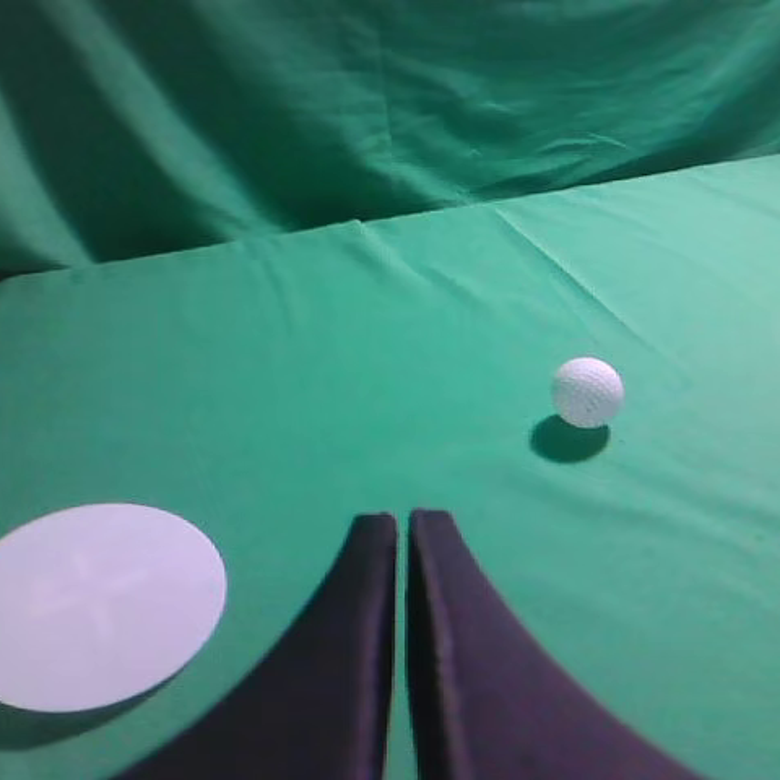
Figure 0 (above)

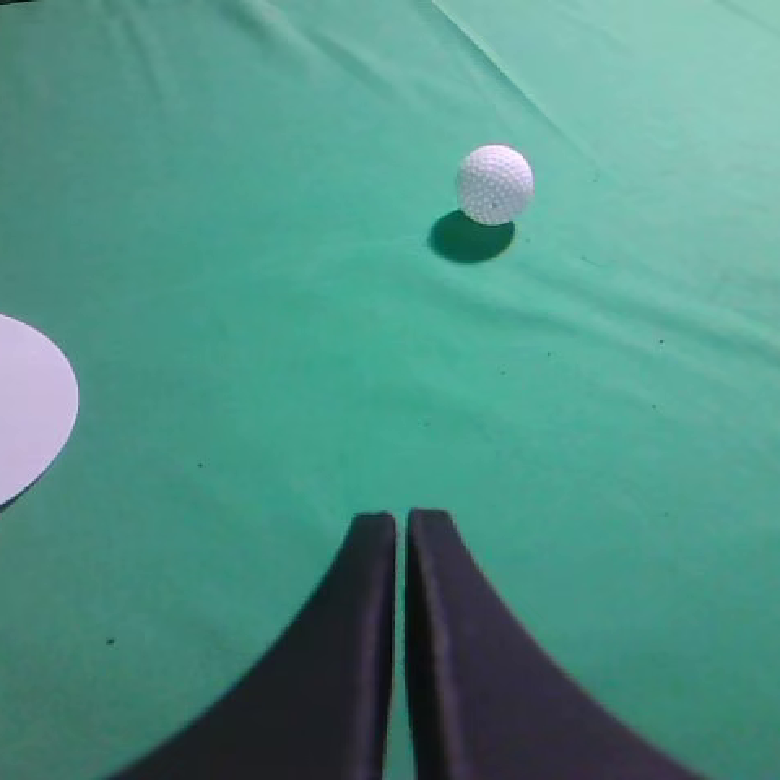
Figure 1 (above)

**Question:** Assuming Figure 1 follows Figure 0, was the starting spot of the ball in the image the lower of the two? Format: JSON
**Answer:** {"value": "yes"}

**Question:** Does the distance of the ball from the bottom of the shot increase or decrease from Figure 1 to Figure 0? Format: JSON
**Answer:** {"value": "decrease"}

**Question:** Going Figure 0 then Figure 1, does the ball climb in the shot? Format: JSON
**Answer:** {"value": "yes"}

